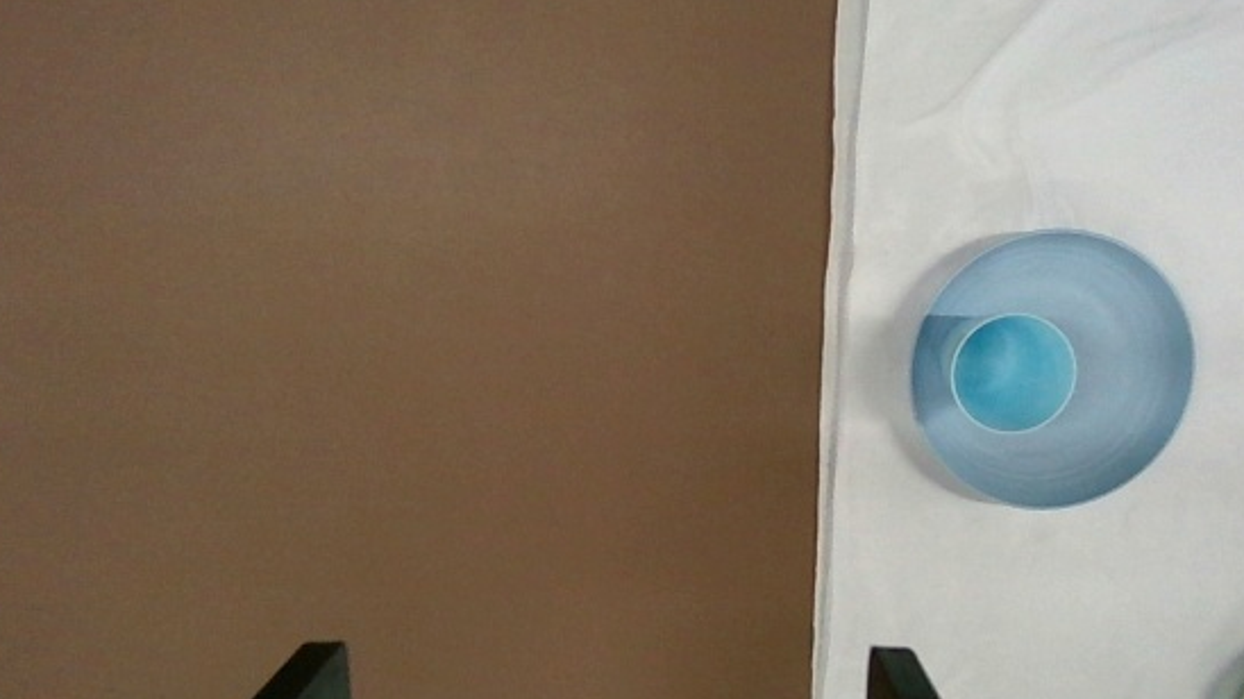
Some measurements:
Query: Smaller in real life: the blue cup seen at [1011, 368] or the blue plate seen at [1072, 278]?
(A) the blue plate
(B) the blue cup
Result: B
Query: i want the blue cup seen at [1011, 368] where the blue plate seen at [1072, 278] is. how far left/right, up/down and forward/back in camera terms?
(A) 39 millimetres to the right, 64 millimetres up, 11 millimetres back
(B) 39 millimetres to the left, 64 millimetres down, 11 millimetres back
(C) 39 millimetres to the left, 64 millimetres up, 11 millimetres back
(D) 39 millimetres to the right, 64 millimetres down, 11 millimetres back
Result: A
